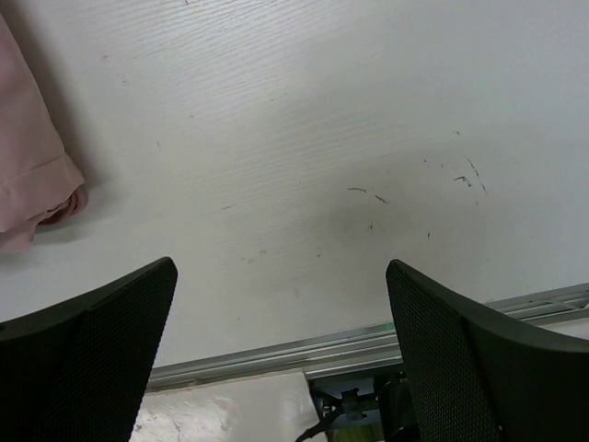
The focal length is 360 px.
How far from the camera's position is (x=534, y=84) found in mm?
264

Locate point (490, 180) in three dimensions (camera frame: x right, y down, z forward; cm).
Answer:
(16.1, -3.8, 29.4)

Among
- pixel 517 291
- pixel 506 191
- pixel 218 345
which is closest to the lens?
pixel 506 191

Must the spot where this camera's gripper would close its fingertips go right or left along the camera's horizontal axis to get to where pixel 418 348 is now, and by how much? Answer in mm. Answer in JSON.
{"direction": "right", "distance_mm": 45}

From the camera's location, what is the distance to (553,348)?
0.201 ft

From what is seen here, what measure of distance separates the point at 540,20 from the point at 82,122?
35.4 centimetres

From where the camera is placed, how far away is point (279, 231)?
32.3cm

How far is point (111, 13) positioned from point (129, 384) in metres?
0.269

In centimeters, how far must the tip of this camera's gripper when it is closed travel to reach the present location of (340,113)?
17.3

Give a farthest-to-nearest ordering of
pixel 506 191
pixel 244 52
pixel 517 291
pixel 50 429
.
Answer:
pixel 517 291 > pixel 506 191 > pixel 244 52 > pixel 50 429

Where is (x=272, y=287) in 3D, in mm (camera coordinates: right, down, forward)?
(-21, 59, 347)

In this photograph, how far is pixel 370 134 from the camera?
28.6cm

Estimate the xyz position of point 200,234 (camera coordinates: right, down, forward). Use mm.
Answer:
(-86, 7, 329)

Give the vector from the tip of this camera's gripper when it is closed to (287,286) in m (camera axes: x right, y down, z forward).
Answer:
(-0.001, 0.041, 0.196)

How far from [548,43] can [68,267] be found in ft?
1.471

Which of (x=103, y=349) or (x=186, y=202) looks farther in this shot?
(x=186, y=202)

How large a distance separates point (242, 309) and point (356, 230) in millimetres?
139

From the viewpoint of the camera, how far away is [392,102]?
0.275m

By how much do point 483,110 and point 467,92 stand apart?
0.019 m

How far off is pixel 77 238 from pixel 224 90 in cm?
20.0

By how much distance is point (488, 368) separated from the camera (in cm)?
7.3

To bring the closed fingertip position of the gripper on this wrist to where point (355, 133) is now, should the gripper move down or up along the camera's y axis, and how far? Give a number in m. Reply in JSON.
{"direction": "up", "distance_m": 0.091}

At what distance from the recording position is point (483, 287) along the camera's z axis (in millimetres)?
334

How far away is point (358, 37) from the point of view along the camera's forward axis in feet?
0.849

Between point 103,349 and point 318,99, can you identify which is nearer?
point 103,349

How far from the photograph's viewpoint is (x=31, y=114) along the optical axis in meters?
0.253

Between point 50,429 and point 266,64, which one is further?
point 266,64
